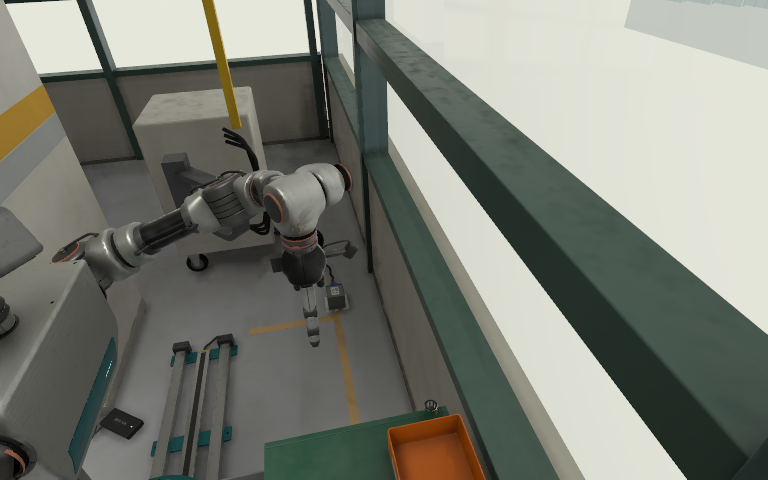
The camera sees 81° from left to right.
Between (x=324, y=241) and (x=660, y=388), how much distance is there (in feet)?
8.264

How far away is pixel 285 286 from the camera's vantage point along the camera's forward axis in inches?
98.59

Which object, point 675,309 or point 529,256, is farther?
point 529,256

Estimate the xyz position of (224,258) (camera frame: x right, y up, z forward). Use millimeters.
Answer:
(-972, -113, 2730)

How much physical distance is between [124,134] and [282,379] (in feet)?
9.618

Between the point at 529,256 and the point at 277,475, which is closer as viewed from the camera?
the point at 529,256

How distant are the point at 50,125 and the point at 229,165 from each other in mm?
729

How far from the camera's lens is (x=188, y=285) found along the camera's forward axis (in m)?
2.535

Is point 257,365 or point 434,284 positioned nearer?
point 434,284

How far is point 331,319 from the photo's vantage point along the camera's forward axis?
90.00 inches

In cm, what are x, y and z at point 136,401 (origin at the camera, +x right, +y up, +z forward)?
(-106.3, -69.3, 192.4)

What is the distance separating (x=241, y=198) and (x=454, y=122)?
0.451m

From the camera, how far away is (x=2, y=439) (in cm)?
62.9

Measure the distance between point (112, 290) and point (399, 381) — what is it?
1.371 m

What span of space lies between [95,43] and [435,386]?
3.597m

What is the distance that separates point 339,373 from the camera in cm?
201.3

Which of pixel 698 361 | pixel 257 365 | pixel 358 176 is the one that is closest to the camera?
pixel 698 361

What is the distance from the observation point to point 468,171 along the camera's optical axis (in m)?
0.808

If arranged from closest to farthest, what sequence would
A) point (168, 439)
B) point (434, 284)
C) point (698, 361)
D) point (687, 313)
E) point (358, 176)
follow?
point (698, 361) < point (687, 313) < point (434, 284) < point (168, 439) < point (358, 176)

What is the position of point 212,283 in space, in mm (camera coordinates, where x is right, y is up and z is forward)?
(-973, -247, 2543)

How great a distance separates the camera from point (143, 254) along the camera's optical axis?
3.180 feet

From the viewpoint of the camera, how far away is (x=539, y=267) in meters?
0.600

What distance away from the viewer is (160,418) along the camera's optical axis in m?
1.855
